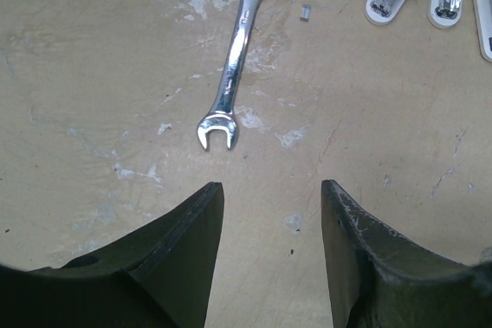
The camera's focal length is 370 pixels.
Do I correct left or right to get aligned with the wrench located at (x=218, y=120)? Left.
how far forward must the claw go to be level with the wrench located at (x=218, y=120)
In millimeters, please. 129 millimeters.
